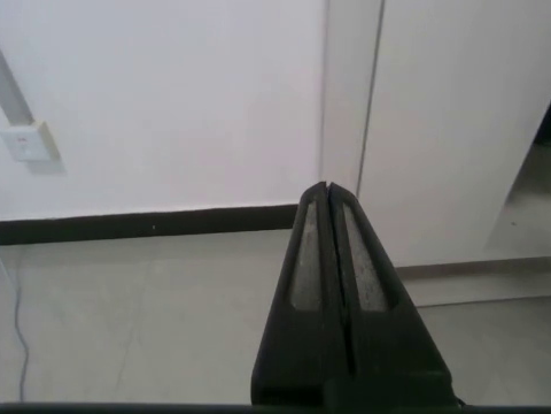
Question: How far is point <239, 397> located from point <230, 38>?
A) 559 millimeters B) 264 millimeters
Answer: A) 559 millimeters

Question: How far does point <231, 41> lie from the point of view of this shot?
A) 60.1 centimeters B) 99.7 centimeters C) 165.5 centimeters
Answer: A) 60.1 centimeters

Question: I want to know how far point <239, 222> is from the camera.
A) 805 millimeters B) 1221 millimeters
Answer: A) 805 millimeters

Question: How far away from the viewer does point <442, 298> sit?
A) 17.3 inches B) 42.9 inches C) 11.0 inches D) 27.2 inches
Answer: D) 27.2 inches

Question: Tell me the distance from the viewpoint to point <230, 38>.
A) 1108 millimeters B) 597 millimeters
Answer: B) 597 millimeters

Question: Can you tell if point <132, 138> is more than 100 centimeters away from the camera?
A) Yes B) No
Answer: B) No

